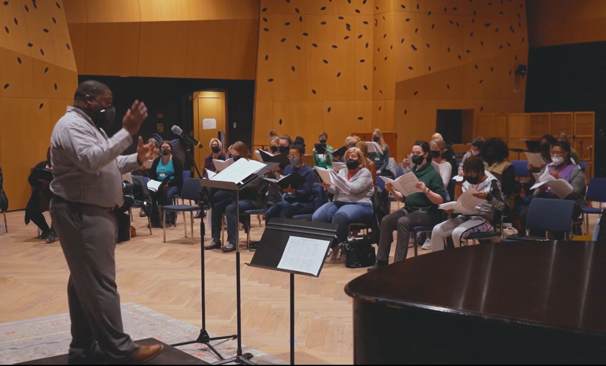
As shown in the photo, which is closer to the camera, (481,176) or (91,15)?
(481,176)

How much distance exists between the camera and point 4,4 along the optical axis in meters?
11.4

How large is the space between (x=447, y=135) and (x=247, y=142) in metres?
5.14

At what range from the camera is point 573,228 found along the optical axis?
25.5ft

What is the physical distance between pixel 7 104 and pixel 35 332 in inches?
315

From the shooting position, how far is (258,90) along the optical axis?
15617 millimetres

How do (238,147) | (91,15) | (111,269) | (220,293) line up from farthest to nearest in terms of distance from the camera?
1. (91,15)
2. (238,147)
3. (220,293)
4. (111,269)

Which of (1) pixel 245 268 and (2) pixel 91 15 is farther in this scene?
(2) pixel 91 15

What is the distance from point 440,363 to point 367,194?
4.98 metres

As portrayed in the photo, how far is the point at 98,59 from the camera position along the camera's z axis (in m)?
14.2

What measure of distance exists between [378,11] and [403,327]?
13.6 metres

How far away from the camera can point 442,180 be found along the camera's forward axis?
289 inches

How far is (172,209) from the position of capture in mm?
8477

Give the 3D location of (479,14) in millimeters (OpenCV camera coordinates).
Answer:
(4311, -4108, 16156)

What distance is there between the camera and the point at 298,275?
20.9ft

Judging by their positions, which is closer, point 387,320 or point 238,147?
point 387,320

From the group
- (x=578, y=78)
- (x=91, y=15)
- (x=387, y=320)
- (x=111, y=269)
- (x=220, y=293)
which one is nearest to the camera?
(x=387, y=320)

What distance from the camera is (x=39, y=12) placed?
1229cm

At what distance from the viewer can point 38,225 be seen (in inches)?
349

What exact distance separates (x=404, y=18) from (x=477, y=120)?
10.5 ft

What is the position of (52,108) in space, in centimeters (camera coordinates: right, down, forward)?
(-474, -140, 1252)

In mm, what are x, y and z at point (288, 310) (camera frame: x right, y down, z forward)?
(-118, 1019, 5297)

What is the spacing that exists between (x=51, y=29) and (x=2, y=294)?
7.98 metres
